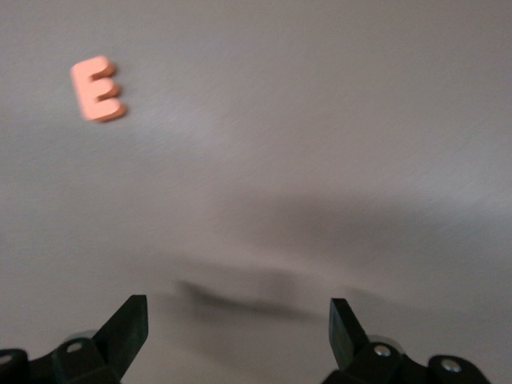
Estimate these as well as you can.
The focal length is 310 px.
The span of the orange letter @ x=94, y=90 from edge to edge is 2.3 centimetres.
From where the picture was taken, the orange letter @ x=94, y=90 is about 17.2 centimetres away.
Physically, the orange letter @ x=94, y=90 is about 3.4 centimetres in length.
